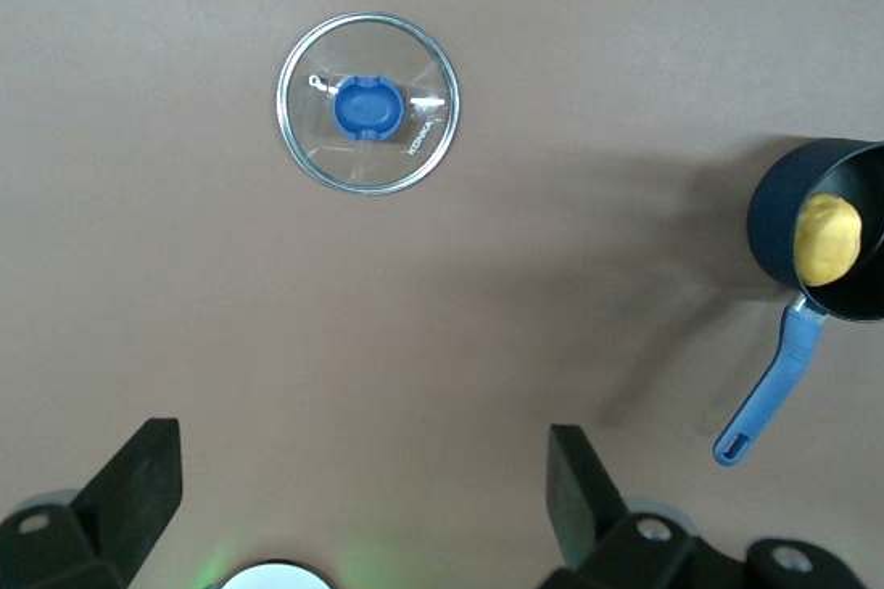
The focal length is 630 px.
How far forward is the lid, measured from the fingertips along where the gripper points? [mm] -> 397 millimetres.
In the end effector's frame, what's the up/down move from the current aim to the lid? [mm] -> 134 millimetres up.
